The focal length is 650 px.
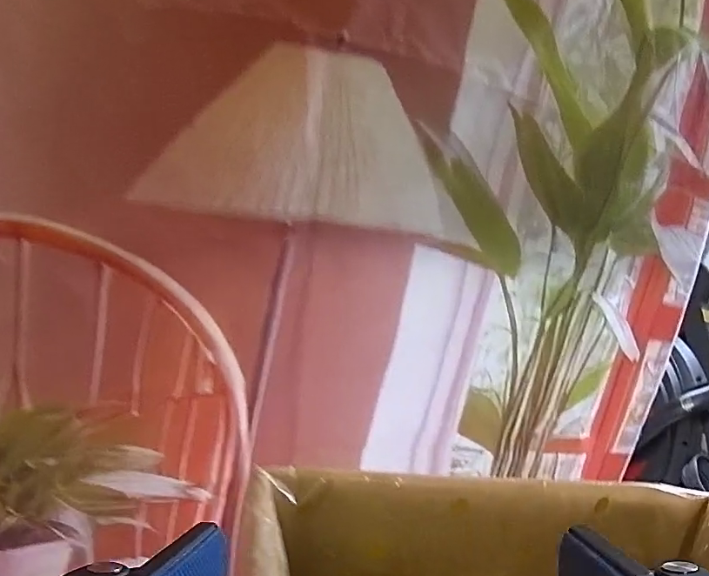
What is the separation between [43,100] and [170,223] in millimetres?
117

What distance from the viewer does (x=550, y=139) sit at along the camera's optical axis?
531mm

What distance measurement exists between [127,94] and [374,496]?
27.8 cm

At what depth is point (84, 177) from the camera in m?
0.377

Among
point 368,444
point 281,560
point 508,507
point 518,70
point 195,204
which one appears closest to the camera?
point 281,560

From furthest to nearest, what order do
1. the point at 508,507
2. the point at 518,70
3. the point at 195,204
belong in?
the point at 518,70 → the point at 195,204 → the point at 508,507

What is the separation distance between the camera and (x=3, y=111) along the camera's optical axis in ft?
1.113

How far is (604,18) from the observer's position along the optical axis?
510 millimetres

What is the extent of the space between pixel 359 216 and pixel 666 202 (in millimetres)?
351

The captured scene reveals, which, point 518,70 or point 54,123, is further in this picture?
point 518,70

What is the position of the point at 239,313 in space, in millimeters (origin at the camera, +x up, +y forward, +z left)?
(-17, 457, 81)

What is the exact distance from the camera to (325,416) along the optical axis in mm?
524

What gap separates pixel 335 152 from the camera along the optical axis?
44.9 centimetres

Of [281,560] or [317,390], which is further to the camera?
[317,390]

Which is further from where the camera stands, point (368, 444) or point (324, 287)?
point (368, 444)

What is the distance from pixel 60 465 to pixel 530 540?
12.96 inches

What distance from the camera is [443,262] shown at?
524 millimetres

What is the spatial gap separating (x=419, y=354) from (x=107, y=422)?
0.853 feet

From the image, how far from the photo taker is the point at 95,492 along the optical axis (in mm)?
448

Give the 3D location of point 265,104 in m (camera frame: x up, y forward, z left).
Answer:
(0.121, 0.414, 0.058)

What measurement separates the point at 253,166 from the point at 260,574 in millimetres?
271

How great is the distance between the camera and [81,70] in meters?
0.354

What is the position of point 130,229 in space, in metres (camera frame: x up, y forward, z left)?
(0.040, 0.401, 0.144)
